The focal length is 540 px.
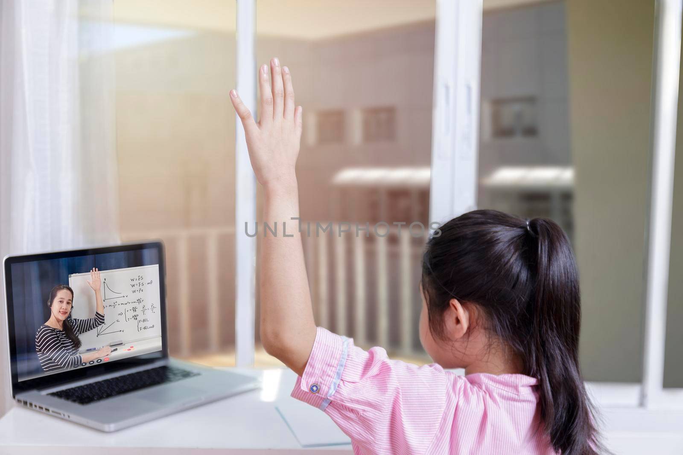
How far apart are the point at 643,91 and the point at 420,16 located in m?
1.88

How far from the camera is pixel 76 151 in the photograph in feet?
4.14

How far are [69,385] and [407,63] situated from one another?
293 cm

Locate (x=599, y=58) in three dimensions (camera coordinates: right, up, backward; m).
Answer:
(0.94, 0.62, -1.97)

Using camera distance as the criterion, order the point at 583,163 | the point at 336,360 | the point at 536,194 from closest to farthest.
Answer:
the point at 336,360 → the point at 583,163 → the point at 536,194

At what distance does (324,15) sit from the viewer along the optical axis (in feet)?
10.0

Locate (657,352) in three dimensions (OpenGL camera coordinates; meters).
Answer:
(0.77, -0.31, -1.32)

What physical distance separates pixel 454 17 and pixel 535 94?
8.37 ft

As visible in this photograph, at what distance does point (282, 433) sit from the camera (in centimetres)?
98

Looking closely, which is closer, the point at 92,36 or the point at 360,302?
the point at 92,36

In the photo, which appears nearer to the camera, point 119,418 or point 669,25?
point 119,418

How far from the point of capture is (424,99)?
348cm

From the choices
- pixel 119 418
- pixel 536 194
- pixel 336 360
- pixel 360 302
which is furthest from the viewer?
pixel 536 194

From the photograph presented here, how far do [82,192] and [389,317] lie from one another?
91.1 inches

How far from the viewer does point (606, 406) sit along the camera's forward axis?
1.30 metres

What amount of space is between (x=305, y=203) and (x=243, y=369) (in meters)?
2.24

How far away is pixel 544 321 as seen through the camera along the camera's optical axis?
0.76 meters

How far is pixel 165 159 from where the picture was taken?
3408mm

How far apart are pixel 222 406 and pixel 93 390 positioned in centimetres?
25

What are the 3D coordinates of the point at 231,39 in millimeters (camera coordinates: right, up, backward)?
(-684, 1173, -3357)

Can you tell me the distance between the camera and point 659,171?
4.18 ft

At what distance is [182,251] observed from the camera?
302 centimetres

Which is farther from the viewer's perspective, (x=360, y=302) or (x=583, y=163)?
(x=360, y=302)
